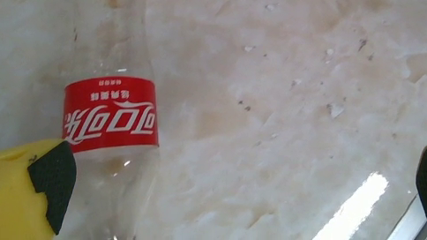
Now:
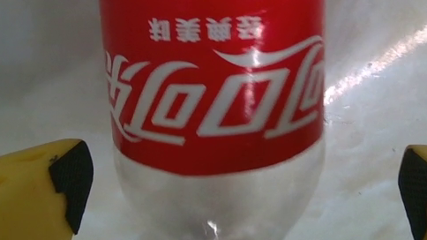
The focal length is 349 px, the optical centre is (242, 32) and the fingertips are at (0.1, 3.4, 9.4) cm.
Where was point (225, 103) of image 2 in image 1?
[116, 119]
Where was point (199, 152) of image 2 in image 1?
[107, 138]
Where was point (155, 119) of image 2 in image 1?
[90, 129]
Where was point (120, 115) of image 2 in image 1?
[73, 136]
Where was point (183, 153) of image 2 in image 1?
[101, 139]
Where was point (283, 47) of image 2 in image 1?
[137, 102]
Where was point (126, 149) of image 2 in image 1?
[75, 149]
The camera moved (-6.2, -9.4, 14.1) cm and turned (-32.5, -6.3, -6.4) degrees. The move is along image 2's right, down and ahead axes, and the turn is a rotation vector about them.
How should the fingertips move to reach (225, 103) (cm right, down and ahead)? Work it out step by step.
In image 1: (116, 119)
Lens distortion: small
Corrected for the turn = (116, 119) rotated by (32.5, 6.3, 6.4) degrees = (158, -97)
Shift in y = -97 - 103 = -200 px
Pixels from centre = -97 - 32 = -129 px
Depth = (focal length * move down - pixels from centre * move ahead) / shift = (349 * (-9.4) - (-129) * 14.1) / (-200) = (-3280.6 - (-1818.9)) / (-200) = -1461.7 / (-200) = 7.3 cm
Right of the camera = (x - centre x) * depth / focal length = (225 - 242) * 7.3 / 349 = -0.4 cm
Down from the camera = (y - centre y) * depth / focal length = (103 - 32) * 7.3 / 349 = 1.5 cm
Offset = (right, down, depth) - fingertips = (-0.4, 1.5, 7.3) - (0.1, 3.4, 9.4) = (-0.5, -1.9, -2.1) cm
Is that point where the fingertips would close? no
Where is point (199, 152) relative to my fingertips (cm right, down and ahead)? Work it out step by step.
In image 1: (107, 138)
Lens distortion: small
Corrected for the turn = (107, 138) rotated by (32.5, 6.3, 6.4) degrees = (150, -79)
Shift in y = -79 - 152 = -231 px
Pixels from centre = -79 - 32 = -111 px
Depth = (focal length * move down - pixels from centre * move ahead) / shift = (349 * (-9.4) - (-111) * 14.1) / (-231) = (-3280.6 - (-1565.1)) / (-231) = -1715.5 / (-231) = 7.4 cm
Right of the camera = (x - centre x) * depth / focal length = (199 - 242) * 7.4 / 349 = -0.9 cm
Down from the camera = (y - centre y) * depth / focal length = (152 - 32) * 7.4 / 349 = 2.5 cm
Offset = (right, down, depth) - fingertips = (-0.9, 2.5, 7.4) - (0.1, 3.4, 9.4) = (-1.0, -0.9, -2.0) cm
Is that point where the fingertips would close? maybe
